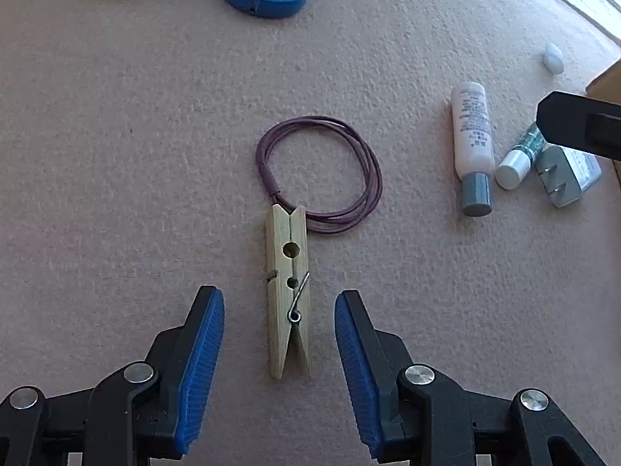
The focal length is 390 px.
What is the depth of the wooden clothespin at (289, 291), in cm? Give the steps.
Actual span ≈ 1.4 cm
Endpoints: (267, 292), (309, 291)
Apparent span = √((309 - 267)² + (292 - 291)²) = 42 px
Depth = focal length × actual span / apparent span = 390 × 1.4 / 42 = 13.0 cm
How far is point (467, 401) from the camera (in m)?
0.07
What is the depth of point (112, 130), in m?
0.14
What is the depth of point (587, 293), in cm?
18.3
